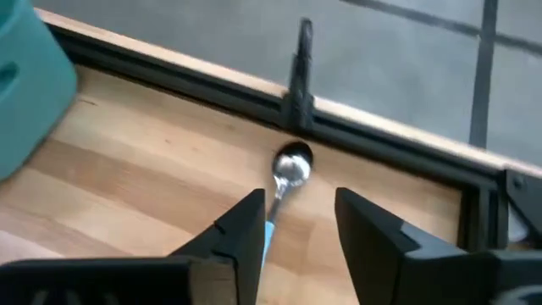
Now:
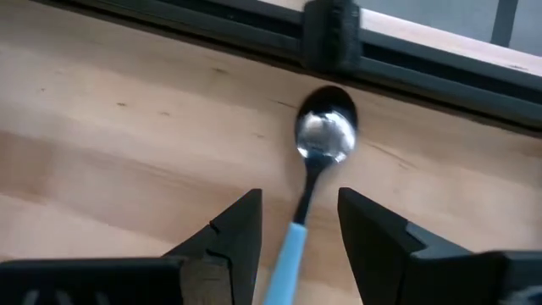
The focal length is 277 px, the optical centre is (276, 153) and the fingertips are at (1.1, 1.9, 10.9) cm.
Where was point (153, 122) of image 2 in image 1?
[187, 153]
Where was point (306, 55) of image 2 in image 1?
[282, 121]
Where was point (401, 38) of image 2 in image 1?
[339, 115]
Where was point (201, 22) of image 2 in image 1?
[223, 98]
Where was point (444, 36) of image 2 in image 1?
[366, 116]
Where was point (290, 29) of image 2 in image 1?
[273, 105]
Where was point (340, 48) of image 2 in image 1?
[300, 118]
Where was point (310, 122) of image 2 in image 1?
[283, 161]
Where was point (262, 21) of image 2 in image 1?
[258, 100]
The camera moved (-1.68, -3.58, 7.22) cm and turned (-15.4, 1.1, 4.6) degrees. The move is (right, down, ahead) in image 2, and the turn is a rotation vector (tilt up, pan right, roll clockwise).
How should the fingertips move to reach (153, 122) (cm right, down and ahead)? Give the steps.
Same point in image 1: (187, 153)
Lens distortion: small
With the camera's turn undone = (187, 153) rotated by (15.4, -1.1, -4.6) degrees = (175, 84)
Parallax in y = 84 - 122 = -38 px
Pixels from centre = 84 - 153 = -69 px
Depth = (focal length * move down - pixels from centre * move ahead) / parallax = (277 * (-3.58) - (-69) * 7.22) / (-38) = (-991.66 - (-498.18)) / (-38) = -493.48 / (-38) = 13.0 cm
Right of the camera = (x - centre x) * depth / focal length = (153 - 276) * 13.0 / 277 = -5.8 cm
Down from the camera = (y - centre y) * depth / focal length = (122 - 153) * 13.0 / 277 = -1.5 cm
From the fingertips = (right, down, depth) - fingertips = (-5.8, -1.5, 13.0) - (1.1, 1.9, 10.9) = (-6.9, -3.4, 2.1) cm
Would closing now pinch that exact spot? no
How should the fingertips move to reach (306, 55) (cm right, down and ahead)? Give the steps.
Same point in image 1: (282, 121)
Lens distortion: small
With the camera's turn undone = (282, 121) rotated by (15.4, -1.1, -4.6) degrees = (271, 41)
Parallax in x = 271 - 306 = -35 px
Pixels from centre = 271 - 276 = -5 px
Depth = (focal length * move right - pixels from centre * move ahead) / parallax = (277 * (-1.68) - (-5) * 7.22) / (-35) = (-465.36 - (-36.1)) / (-35) = -429.26 / (-35) = 12.3 cm
Right of the camera = (x - centre x) * depth / focal length = (306 - 276) * 12.3 / 277 = 1.3 cm
Down from the camera = (y - centre y) * depth / focal length = (55 - 153) * 12.3 / 277 = -4.4 cm
From the fingertips = (right, down, depth) - fingertips = (1.3, -4.4, 12.3) - (1.1, 1.9, 10.9) = (0.2, -6.3, 1.4) cm
Would closing now pinch that exact spot? no
